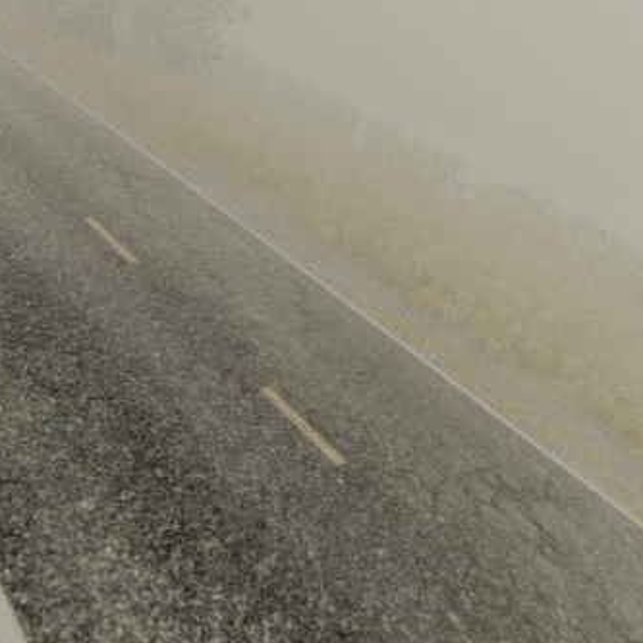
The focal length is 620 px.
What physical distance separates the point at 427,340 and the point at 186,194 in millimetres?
6562

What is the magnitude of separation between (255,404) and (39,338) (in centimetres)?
268

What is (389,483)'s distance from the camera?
726 centimetres

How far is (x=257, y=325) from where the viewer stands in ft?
31.4

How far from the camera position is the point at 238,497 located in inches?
249

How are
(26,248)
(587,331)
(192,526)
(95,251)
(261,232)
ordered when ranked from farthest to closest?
(587,331) → (261,232) → (95,251) → (26,248) → (192,526)

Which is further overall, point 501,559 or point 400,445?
point 400,445

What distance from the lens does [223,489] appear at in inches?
250

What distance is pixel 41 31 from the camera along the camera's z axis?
26.6m

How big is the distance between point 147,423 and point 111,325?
1.95 metres

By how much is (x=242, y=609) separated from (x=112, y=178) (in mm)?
10240

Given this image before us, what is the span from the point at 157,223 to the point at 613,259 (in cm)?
1648

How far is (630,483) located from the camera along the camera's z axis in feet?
31.7

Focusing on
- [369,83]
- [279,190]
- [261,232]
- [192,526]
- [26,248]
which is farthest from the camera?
[369,83]

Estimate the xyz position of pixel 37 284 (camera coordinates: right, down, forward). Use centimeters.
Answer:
(-382, -53, 855)

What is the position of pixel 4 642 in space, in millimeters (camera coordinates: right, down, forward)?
(-2187, 2203, 4595)

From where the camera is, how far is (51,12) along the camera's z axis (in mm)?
26092

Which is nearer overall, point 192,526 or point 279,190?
point 192,526

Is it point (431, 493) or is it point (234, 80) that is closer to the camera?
point (431, 493)

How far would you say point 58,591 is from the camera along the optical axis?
5.00m

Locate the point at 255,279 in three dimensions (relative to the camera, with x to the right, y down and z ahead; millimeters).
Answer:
(-1156, -800, 11129)

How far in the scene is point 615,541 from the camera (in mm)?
7834
